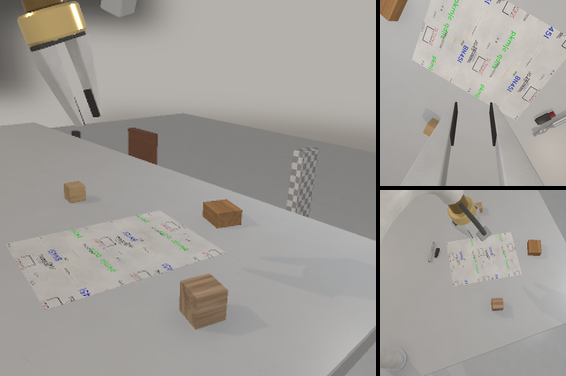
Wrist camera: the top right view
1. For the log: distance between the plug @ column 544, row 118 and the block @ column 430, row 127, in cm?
28.1 centimeters
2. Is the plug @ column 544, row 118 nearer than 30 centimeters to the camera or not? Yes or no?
No
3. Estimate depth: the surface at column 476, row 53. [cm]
35.7 centimeters
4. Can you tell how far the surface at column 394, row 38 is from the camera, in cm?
39.3 centimeters
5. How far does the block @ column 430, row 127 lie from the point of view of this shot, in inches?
16.8 inches
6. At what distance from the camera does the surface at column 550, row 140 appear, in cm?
39.3 centimeters
